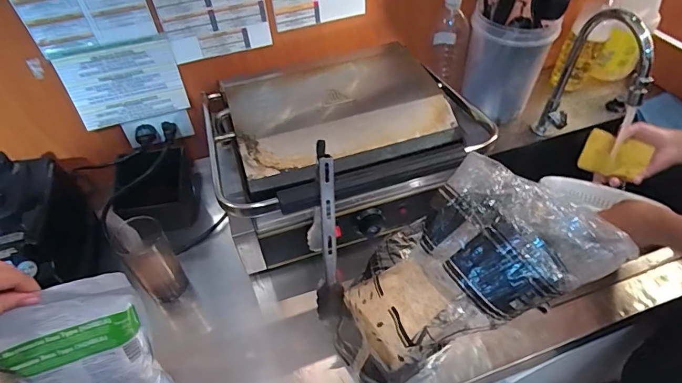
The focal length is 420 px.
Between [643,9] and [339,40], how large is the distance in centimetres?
65.7

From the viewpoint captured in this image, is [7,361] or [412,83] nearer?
[7,361]

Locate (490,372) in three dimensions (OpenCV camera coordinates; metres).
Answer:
(0.207, 0.252, 0.579)

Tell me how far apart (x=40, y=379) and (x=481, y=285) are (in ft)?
1.53

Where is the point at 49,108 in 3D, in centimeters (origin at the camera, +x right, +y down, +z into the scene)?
(-49.2, -14.0, 70.4)

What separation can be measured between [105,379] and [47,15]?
51.0cm

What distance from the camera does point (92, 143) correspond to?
2.512 ft

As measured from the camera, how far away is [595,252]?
338 mm

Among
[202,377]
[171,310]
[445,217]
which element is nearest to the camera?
[445,217]

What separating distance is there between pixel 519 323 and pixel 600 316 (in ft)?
0.40

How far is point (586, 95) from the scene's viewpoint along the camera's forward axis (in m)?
0.98

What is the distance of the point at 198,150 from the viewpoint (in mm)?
852

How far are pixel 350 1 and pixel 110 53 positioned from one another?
41.5 centimetres

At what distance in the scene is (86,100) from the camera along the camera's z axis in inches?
27.73

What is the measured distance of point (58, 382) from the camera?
0.45 meters

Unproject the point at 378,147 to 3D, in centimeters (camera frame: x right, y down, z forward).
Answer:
(5.7, -6.8, 63.7)

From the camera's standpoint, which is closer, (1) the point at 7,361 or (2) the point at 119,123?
(1) the point at 7,361

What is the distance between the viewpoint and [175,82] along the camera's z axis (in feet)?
2.40

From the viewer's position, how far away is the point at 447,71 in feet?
2.98

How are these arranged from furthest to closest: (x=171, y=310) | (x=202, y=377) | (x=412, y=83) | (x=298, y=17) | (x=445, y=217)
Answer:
(x=412, y=83) → (x=298, y=17) → (x=171, y=310) → (x=202, y=377) → (x=445, y=217)

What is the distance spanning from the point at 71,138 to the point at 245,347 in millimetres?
488

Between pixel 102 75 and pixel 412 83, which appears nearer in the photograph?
pixel 102 75

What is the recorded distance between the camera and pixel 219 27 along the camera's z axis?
70.5 centimetres
